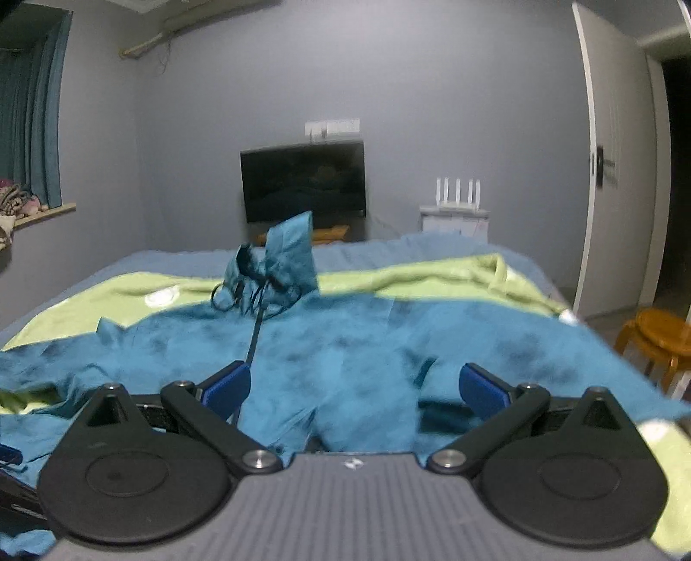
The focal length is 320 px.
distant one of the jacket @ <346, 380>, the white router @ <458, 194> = white router
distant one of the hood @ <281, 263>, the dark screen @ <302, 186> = dark screen
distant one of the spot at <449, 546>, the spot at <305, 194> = spot at <305, 194>
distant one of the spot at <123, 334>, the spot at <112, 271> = spot at <112, 271>
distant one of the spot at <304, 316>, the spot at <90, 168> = spot at <90, 168>
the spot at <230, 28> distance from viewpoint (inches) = 66
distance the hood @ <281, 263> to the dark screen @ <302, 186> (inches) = 54
